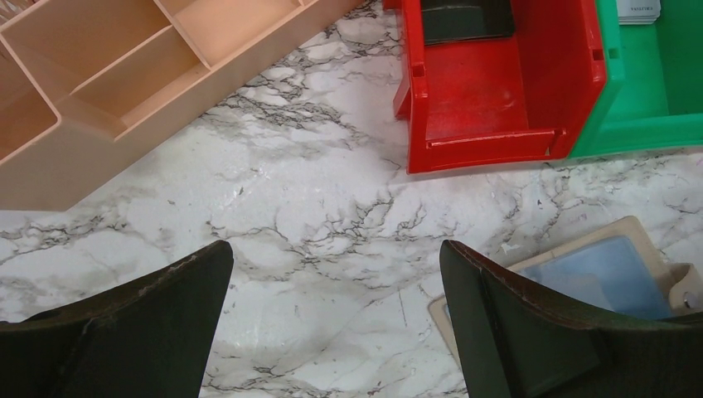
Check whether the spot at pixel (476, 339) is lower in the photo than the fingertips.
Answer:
yes
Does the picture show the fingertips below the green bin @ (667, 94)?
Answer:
yes
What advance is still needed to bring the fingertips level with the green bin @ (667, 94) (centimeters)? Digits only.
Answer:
17.7
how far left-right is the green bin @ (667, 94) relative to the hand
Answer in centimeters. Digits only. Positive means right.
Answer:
+27.1
